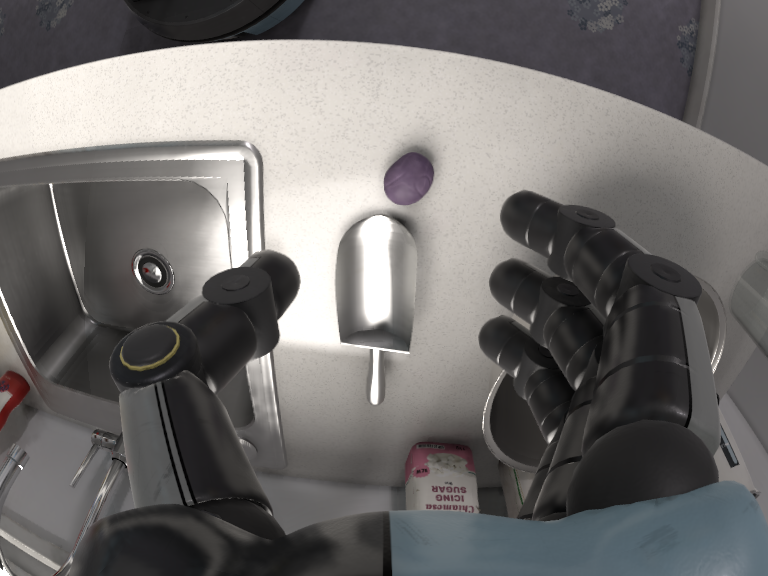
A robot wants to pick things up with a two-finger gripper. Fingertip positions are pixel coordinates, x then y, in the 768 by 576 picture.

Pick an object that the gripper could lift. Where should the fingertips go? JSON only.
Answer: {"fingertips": [[331, 312], [419, 315]]}

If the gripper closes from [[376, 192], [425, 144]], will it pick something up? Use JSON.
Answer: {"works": true}

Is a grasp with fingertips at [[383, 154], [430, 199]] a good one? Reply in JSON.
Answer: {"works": true}

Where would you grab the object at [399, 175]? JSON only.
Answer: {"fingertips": [[370, 183], [445, 171]]}

